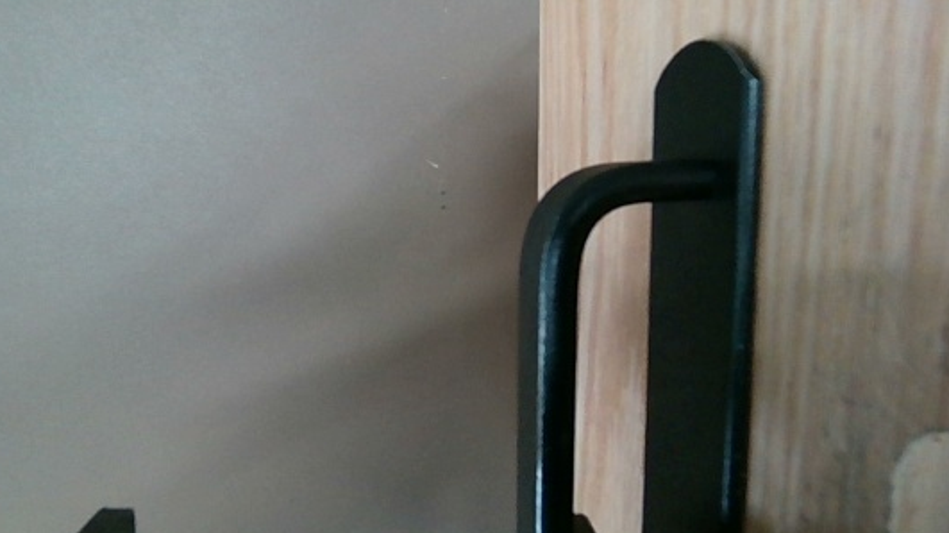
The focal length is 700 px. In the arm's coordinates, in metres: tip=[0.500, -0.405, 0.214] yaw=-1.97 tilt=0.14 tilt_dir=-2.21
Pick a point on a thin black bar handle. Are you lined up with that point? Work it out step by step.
Thin black bar handle: pixel (545, 417)
Going straight down, the gripper lands at: (304, 287)
Gap right in the picture: about 0.035 m
Gap up in the picture: about 0.033 m (measured in the arm's xy plane; from this camera angle, the point appears below the landing spot)
Picture right, in the arm's axes = (cos(yaw), sin(yaw)) = (cos(-1.97), sin(-1.97)) = (-0.389, -0.921)
Picture up, in the arm's axes = (-sin(yaw), cos(yaw)) = (0.921, -0.389)
Move = gap right * picture right + gap up * picture up = 0.035 * (-0.389, -0.921) + 0.033 * (0.921, -0.389) = (0.017, -0.045) m
Goal = tip + move = (0.500, -0.405) + (0.017, -0.045) = (0.517, -0.450) m
Length of the move = sqrt(0.017^2 + (-0.045)^2) = 0.048 m
Lined up (within 0.02 m)? 0.048 >= 0.02, so no
